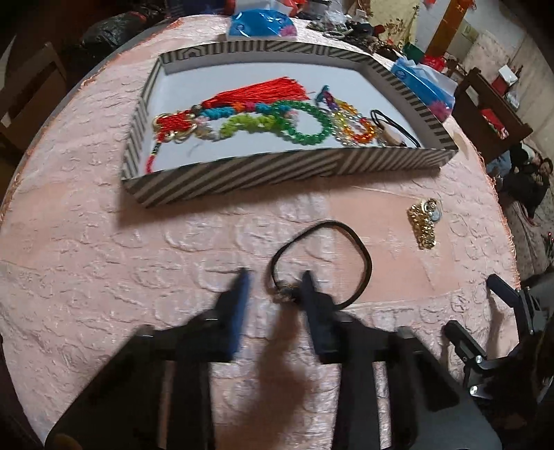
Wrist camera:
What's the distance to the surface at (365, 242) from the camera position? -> 14.7cm
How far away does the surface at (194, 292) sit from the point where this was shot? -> 12.0cm
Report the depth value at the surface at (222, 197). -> 14.7cm
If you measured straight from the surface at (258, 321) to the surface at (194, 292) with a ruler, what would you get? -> 4.2cm
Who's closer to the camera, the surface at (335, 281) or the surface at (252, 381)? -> the surface at (252, 381)
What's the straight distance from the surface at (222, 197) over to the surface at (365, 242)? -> 10.8cm
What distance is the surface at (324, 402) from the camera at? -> 9.9cm
